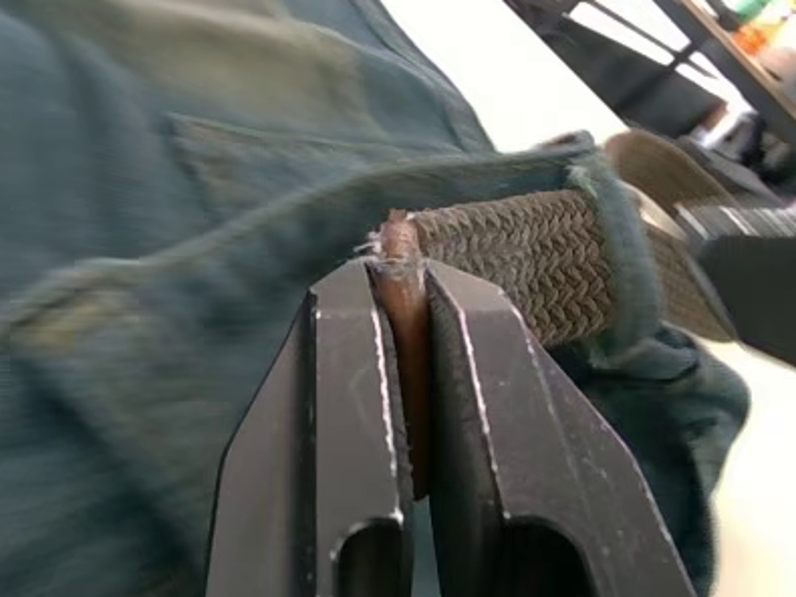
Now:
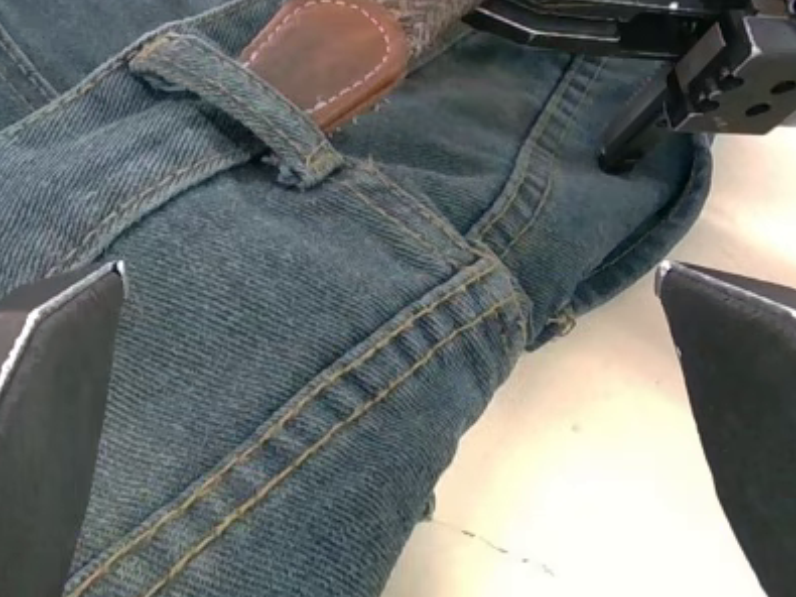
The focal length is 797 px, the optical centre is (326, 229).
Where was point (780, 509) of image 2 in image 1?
on the gripper
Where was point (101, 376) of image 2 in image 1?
on the gripper
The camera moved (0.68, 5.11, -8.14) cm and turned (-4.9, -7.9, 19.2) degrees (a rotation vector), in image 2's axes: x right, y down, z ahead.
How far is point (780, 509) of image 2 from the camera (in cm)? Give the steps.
In image 1: it moves with the camera, so can't triangulate
Depth by eye: about 7.7 cm
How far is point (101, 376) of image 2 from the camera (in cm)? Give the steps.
In image 1: it moves with the camera, so can't triangulate
Depth by eye: about 9.4 cm
